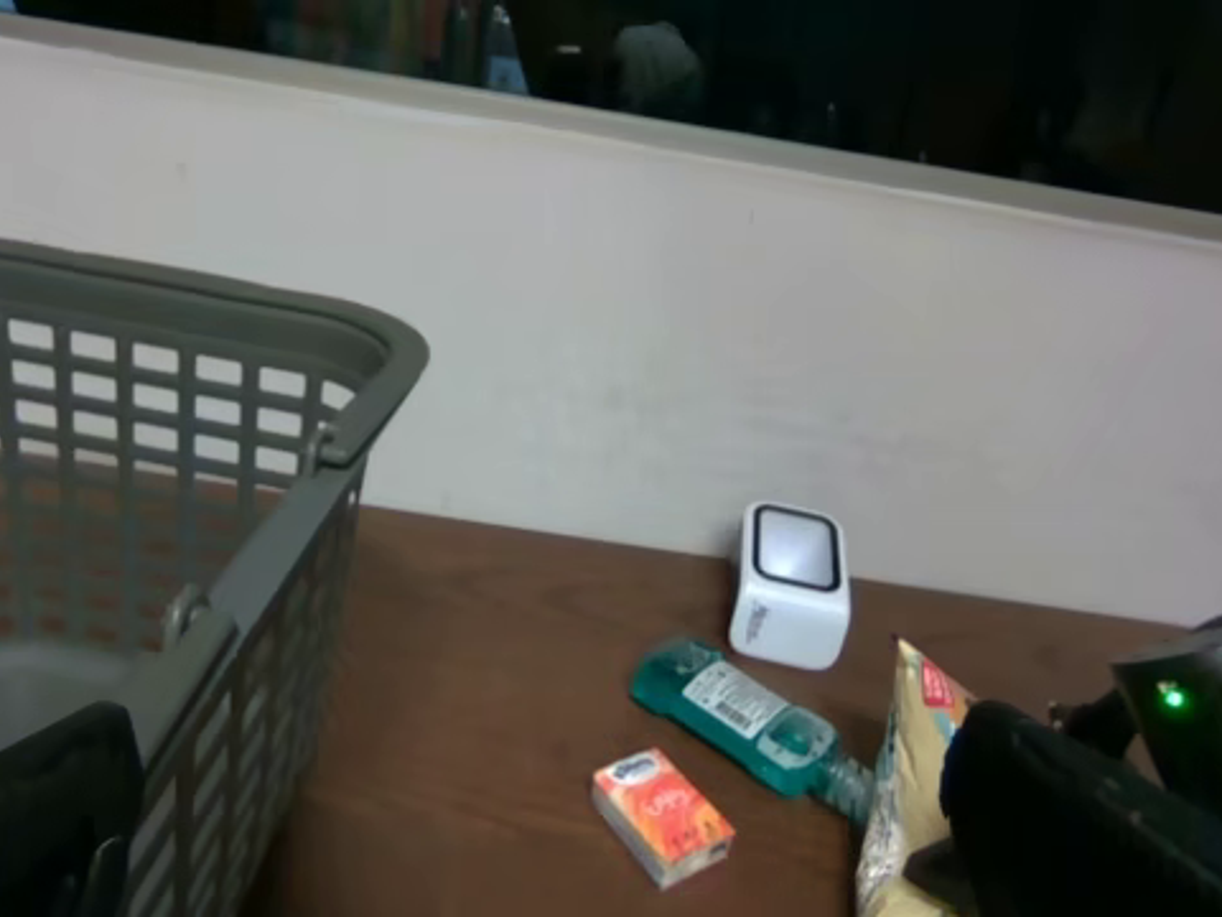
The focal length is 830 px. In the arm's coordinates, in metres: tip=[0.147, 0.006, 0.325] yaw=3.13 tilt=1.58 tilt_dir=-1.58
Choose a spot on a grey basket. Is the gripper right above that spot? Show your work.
Grey basket: at (44, 436)
Going straight down, the gripper lands: below the picture
Error right in the picture ~ -0.241 m
Error up in the picture ~ 0.339 m
Picture right, in the arm's axes = (cos(yaw), sin(yaw)) = (cos(3.13), sin(3.13)) = (-1.000, 0.012)
Picture up, in the arm's axes = (-sin(yaw), cos(yaw)) = (-0.012, -1.000)
Move = error right * picture right + error up * picture up = -0.241 * (-1.000, 0.012) + 0.339 * (-0.012, -1.000) = (0.237, -0.342) m
Goal = tip + move = (0.147, 0.006) + (0.237, -0.342) = (0.384, -0.336) m
Length of the move = sqrt(0.237**2 + (-0.342)**2) = 0.416 m
Lined up (within 0.02 m)? 0.416 >= 0.02, so no
